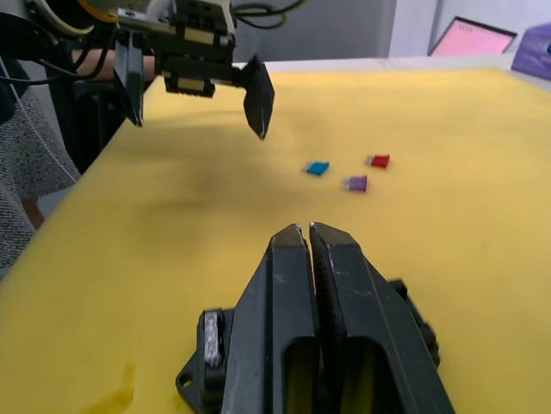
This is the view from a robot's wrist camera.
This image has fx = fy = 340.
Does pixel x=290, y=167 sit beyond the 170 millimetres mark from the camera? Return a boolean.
true
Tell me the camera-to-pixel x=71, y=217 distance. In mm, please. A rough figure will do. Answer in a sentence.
In this image, the depth of pixel x=71, y=217 is roughly 238 millimetres.
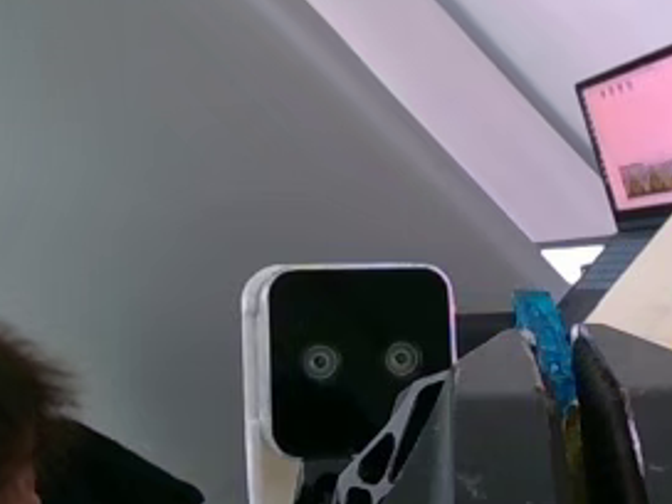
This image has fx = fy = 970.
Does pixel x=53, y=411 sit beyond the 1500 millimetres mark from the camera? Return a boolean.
false
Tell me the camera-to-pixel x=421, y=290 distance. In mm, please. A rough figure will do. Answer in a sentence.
In this image, the depth of pixel x=421, y=290 is roughly 199 millimetres.
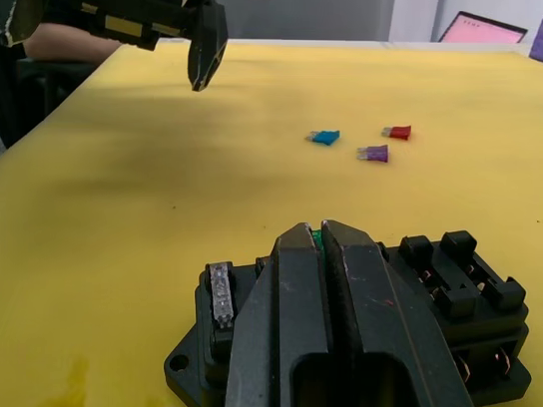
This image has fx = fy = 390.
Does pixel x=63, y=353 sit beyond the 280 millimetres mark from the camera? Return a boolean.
false
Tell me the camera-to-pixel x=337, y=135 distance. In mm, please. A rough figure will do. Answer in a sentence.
In this image, the depth of pixel x=337, y=135 is roughly 256 millimetres.
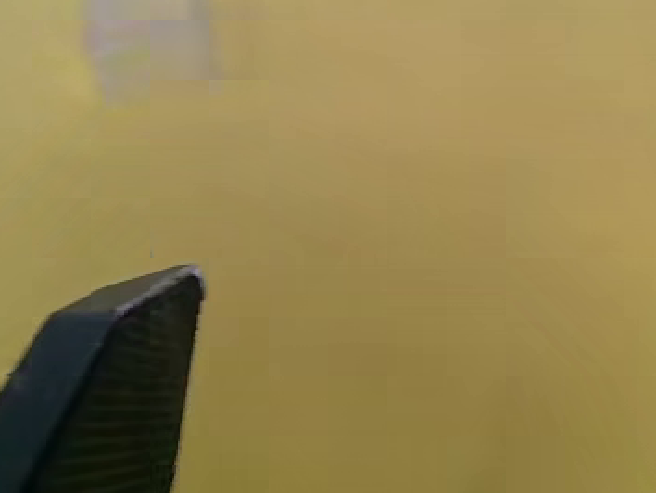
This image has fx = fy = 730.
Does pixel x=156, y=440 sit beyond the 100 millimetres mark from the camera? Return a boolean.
false
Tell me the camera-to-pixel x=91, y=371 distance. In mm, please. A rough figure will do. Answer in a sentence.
In this image, the depth of pixel x=91, y=371 is roughly 68 millimetres.
